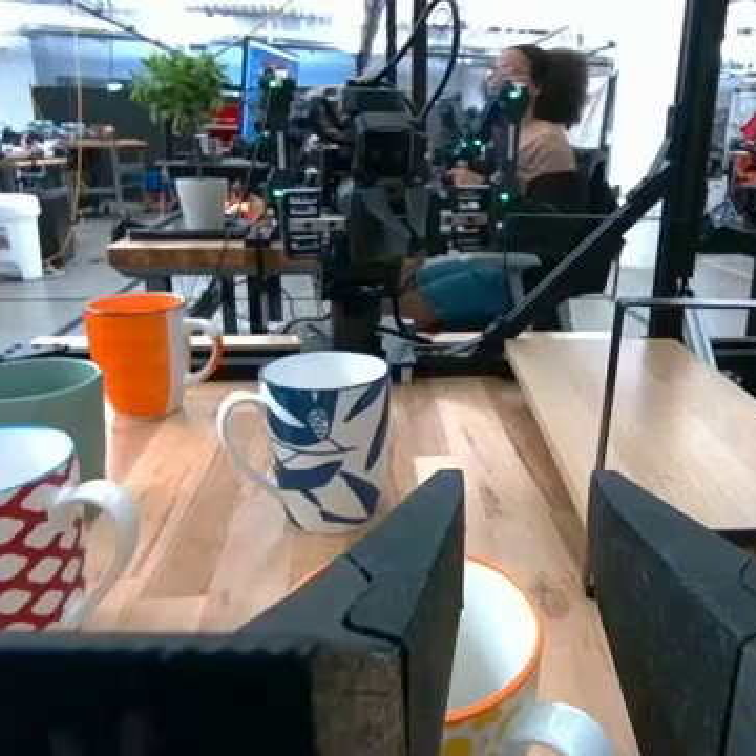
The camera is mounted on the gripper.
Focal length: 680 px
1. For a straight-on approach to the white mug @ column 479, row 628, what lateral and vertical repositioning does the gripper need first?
left: 8 mm / down: 94 mm
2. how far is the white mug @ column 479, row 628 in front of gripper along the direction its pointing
roughly 83 mm
